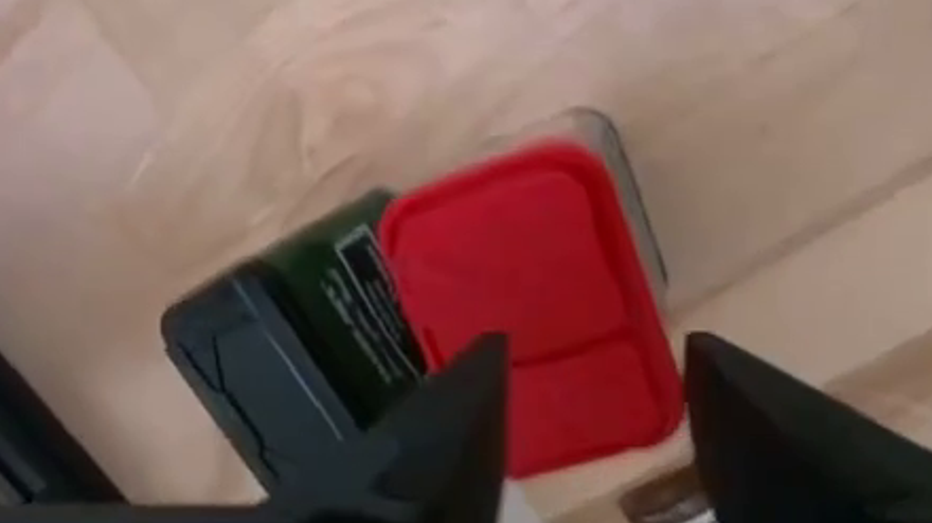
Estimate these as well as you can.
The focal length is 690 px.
<question>Is the red-lidded spice box seen at (532, 301) more than 2 cm off the line the gripper points along?
Options: No | Yes</question>
<answer>No</answer>
<question>Considering only straight-line distance, is the dark green-black container seen at (278, 352) more than 5.3 cm from the gripper's fingertips?
Options: No | Yes</question>
<answer>Yes</answer>
